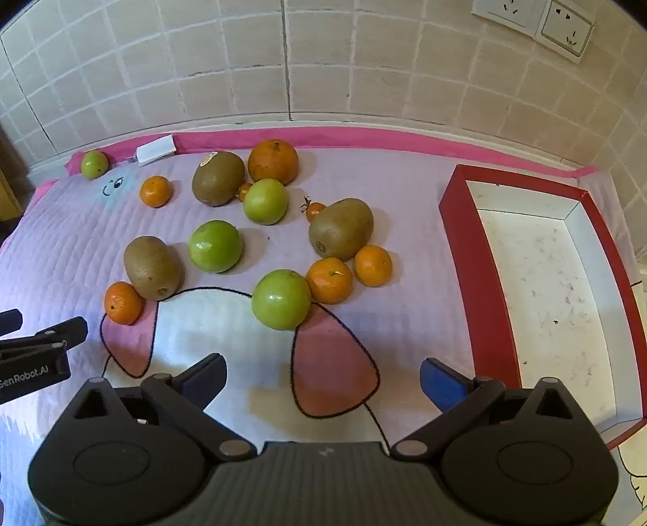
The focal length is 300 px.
[request] what is distance of point (307, 396) to the camera
[reply] Approx. 0.245m
[request] Camera distance of point (289, 71)?
[reply] Approx. 0.304m
[request] How far from the camera would you say point (473, 262) is?
[reply] Approx. 0.255m
[request] How far is point (473, 262) away from point (289, 71)?
[reply] Approx. 0.305m
[request] I'm trying to tell which is farther from the camera, point (212, 242) or point (493, 330).
[reply] Point (212, 242)
[request] Give me the depth of point (324, 29).
[reply] Approx. 0.251m
[request] Please tell me the depth of point (468, 342) as seen from the camera.
[reply] Approx. 0.263m
[request] Estimate how far point (324, 29) lies from point (493, 330) in the physical scene.
[reply] Approx. 0.354m
